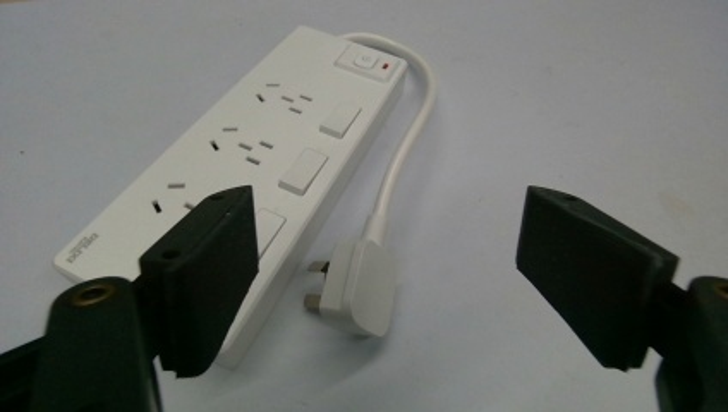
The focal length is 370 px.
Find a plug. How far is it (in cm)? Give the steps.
Location: (352, 304)
Edge pixels: (344, 330), (359, 239)
Span in the image = sqrt((359 - 344)^2 + (330 - 239)^2) = 92 px
Physical span ≈ 3.8 cm
Distance = focal length * physical span / span in the image = 370 * 3.8 / 92 = 15.3 cm
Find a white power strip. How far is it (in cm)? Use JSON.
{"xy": [282, 139], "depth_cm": 20.2}
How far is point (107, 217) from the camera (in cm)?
16.5
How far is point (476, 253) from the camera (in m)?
0.200
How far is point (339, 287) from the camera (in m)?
0.149
